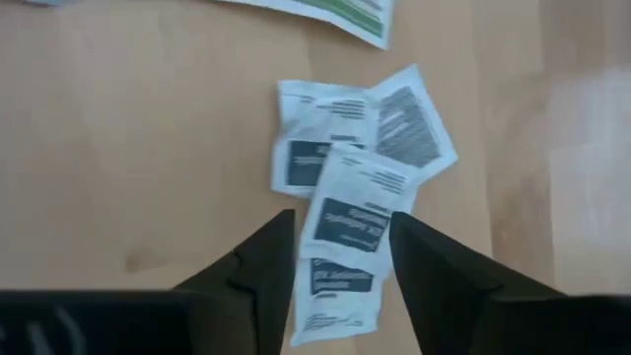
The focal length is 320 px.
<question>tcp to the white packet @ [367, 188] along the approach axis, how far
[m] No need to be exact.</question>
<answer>0.05 m.</answer>
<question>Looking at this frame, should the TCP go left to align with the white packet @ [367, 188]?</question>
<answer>No.</answer>
